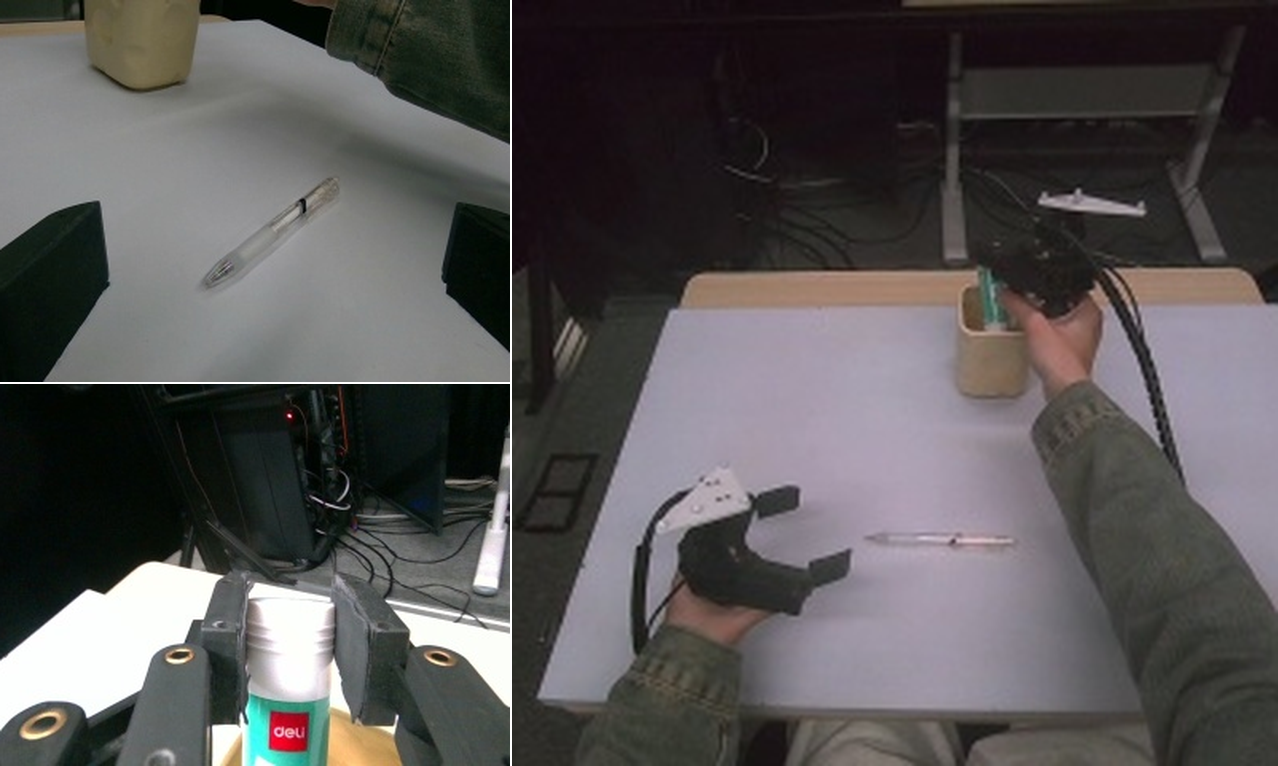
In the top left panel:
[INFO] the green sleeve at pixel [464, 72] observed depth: 0.255 meters
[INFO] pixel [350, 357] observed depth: 0.172 meters
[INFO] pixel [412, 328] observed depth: 0.196 meters
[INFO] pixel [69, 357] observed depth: 0.138 meters
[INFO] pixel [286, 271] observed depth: 0.203 meters
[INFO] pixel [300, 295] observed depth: 0.193 meters
